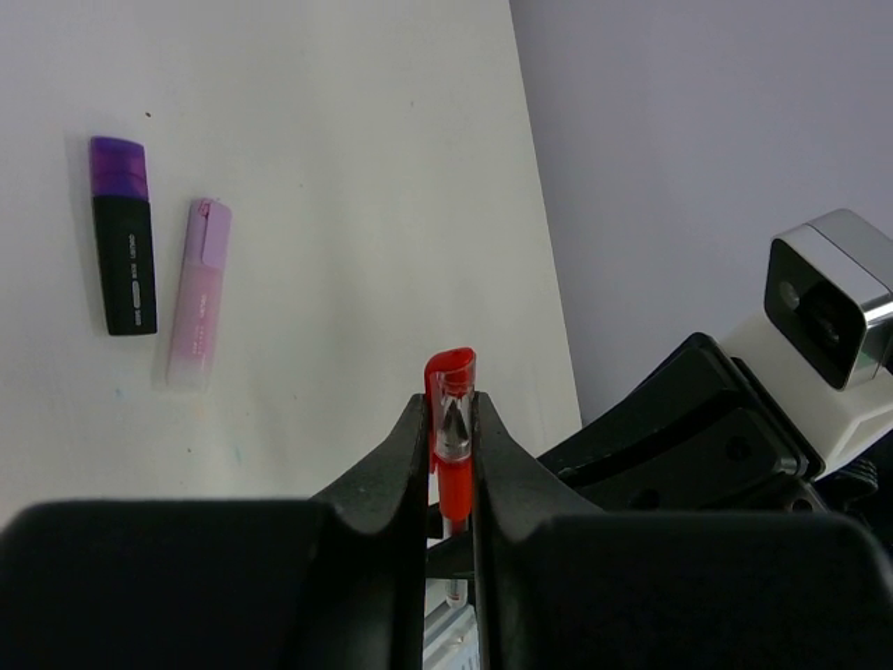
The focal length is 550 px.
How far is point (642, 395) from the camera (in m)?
0.195
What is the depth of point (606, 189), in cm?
79.8
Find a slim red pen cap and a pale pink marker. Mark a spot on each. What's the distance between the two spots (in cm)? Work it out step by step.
Slim red pen cap: at (451, 391), depth ≈ 13.5 cm
Pale pink marker: at (196, 293), depth ≈ 31.5 cm
Offset in the image plane ≈ 15.4 cm
Depth offset = 31.5 - 13.5 = 18.0 cm
Straight-line distance = √(offset in the image plane² + depth offset²) = √(15.4² + 18.0²) = 23.7 cm
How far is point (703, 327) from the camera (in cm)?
74.5
